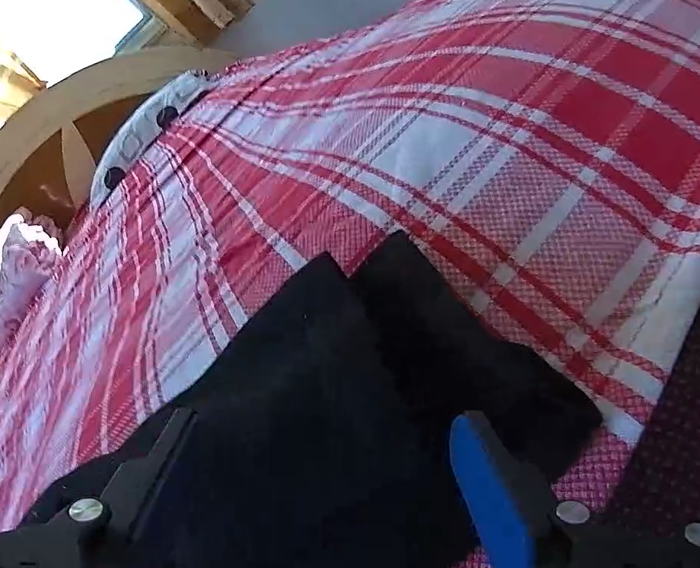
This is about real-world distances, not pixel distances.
distance point <151, 354> to point <124, 222>: 698 millimeters
farther from viewpoint point <124, 222> vs point <566, 259>: point <124, 222>
point <688, 325> distance to camera: 129 millimeters
farther from lens, point <430, 449> or point <151, 354>: point <151, 354>
depth to point <694, 375>: 121 millimeters
camera-to-point <4, 426> distance: 650 millimeters
Euclidean distance point <688, 325> to point <694, 375>: 18 millimeters
